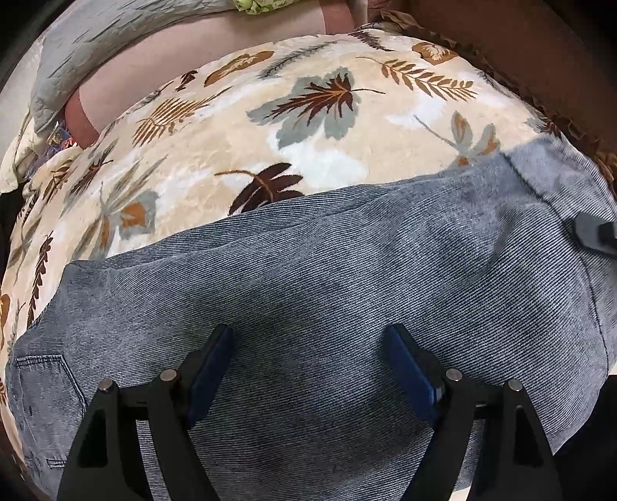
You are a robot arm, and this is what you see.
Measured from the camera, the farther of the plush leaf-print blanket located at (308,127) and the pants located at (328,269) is the plush leaf-print blanket.
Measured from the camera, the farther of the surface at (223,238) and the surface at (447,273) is the surface at (223,238).
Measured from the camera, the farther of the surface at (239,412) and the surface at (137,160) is the surface at (137,160).
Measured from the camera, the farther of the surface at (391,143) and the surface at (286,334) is the surface at (391,143).
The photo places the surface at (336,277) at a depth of 12 cm.
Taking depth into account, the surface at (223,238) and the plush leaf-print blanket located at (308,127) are 13 cm apart.
